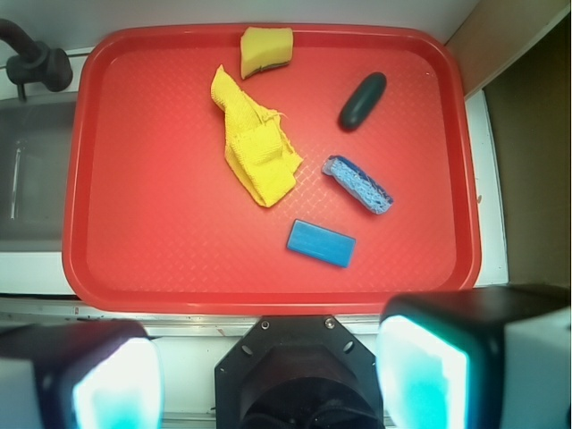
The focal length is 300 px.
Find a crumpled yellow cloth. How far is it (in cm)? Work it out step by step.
Pixel: (256, 152)
Opposite edges: (225, 146), (280, 119)
Size in the image = √((280 - 225)² + (146 - 119)²) = 61 px
True size ≈ 6.0 cm
Distance = focal length · true size / size in the image = 300 · 6.0 / 61 = 29.5 cm
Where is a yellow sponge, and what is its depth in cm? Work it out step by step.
Pixel: (265, 51)
Opposite edges: (240, 53), (292, 53)
Size in the image = 292 - 240 = 52 px
True size ≈ 5.3 cm
Distance = focal length · true size / size in the image = 300 · 5.3 / 52 = 30.6 cm
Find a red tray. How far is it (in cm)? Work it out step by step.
Pixel: (162, 260)
Opposite edges: (69, 172), (471, 167)
Size in the image = √((471 - 69)² + (172 - 167)²) = 402 px
True size ≈ 40.1 cm
Distance = focal length · true size / size in the image = 300 · 40.1 / 402 = 29.9 cm
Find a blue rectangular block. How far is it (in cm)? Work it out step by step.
Pixel: (322, 244)
Opposite edges: (290, 233), (352, 254)
Size in the image = √((352 - 290)² + (254 - 233)²) = 65 px
True size ≈ 6.2 cm
Distance = focal length · true size / size in the image = 300 · 6.2 / 65 = 28.6 cm
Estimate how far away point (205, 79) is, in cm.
30.9
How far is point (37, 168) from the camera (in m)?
0.299
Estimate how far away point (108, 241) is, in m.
0.287
